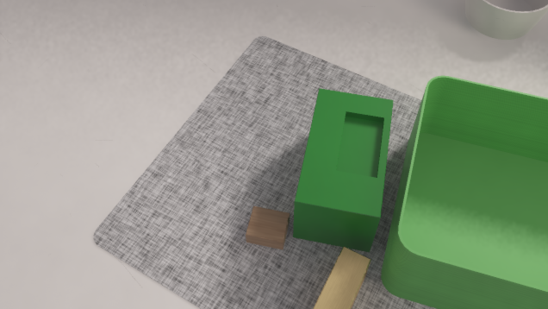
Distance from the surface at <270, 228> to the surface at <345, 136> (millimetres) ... 116 mm
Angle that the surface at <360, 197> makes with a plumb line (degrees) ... 90 deg
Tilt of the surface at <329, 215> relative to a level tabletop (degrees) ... 90 deg
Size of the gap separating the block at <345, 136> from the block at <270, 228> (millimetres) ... 7 mm
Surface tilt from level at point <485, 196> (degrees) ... 0 deg
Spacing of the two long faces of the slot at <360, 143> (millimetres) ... 39 mm
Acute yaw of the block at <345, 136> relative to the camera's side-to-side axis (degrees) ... 78 deg
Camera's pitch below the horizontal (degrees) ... 57 deg
